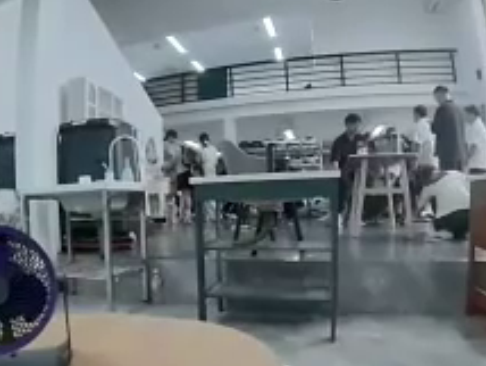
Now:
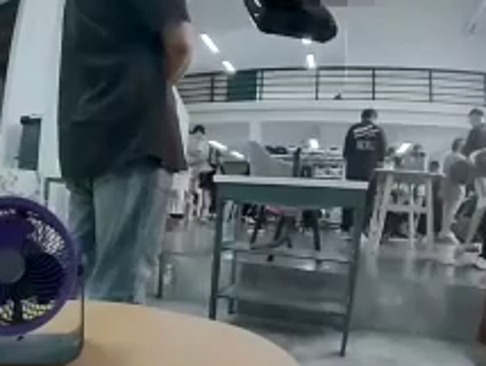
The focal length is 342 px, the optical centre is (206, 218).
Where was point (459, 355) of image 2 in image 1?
[448, 329]
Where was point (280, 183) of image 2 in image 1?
[256, 179]
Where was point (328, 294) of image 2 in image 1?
[313, 282]
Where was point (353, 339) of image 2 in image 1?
[341, 324]
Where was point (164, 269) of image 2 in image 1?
[151, 274]
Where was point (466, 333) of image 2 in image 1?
[453, 307]
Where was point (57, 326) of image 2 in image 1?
[46, 340]
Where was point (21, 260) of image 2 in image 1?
[5, 283]
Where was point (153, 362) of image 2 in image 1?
out of view
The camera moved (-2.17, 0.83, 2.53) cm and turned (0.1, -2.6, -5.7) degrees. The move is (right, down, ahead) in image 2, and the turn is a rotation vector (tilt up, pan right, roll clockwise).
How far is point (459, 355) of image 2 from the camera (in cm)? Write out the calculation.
Match in image 1: (448, 329)
Lens distortion: too large to triangulate
Depth by eye ≈ 138.6 cm
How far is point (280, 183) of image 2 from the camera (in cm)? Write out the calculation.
Match in image 1: (256, 179)
Lens distortion: small
With the camera's turn undone = (256, 179) rotated by (-0.1, 2.6, 5.7) degrees = (276, 185)
Disparity in x = 276 - 280 = -4 px, too small to triangulate
Depth by eye ≈ 150.6 cm
